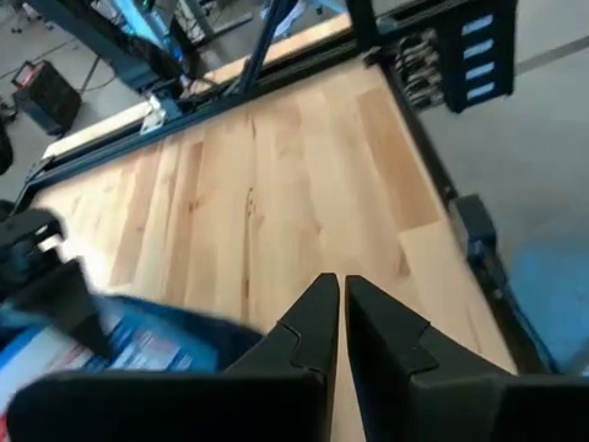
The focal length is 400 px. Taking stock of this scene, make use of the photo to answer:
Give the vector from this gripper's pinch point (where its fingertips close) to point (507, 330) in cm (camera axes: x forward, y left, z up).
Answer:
(21.9, -16.7, -7.3)

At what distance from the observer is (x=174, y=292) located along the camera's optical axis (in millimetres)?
505

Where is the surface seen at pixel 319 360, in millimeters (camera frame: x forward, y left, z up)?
(61, -4, -21)

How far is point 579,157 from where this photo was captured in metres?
1.29

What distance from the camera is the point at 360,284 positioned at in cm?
9.9

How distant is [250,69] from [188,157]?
0.19 m

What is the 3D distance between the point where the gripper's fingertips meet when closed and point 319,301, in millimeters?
24

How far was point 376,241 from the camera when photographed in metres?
0.44

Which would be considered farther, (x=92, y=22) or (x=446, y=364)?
(x=92, y=22)

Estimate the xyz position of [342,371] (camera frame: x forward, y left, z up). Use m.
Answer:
(0.363, -0.045, -0.138)

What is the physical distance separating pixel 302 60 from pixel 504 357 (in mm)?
593

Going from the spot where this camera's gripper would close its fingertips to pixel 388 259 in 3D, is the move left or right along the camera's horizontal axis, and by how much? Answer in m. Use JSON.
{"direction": "right", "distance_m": 0.086}

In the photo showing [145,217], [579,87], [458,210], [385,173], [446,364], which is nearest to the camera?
[446,364]

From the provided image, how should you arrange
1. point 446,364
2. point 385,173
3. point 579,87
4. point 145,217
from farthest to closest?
point 579,87 → point 145,217 → point 385,173 → point 446,364

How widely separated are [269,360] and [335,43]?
0.74 m

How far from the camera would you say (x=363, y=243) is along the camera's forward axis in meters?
0.44

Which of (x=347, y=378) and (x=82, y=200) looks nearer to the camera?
(x=347, y=378)

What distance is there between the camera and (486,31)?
2.115 ft

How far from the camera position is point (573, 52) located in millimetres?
1608

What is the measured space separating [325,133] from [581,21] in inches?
71.24

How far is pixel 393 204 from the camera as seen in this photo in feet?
1.50

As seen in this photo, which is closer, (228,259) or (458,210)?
(458,210)

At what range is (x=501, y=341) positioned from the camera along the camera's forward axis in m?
0.33

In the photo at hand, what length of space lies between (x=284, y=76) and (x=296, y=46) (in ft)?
0.30

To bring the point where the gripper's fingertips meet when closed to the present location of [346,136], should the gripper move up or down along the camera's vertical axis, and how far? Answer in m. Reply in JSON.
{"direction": "up", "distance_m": 0.140}

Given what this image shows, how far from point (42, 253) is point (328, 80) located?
0.53m

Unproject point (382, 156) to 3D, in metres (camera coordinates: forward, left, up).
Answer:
(0.512, -0.114, 0.083)
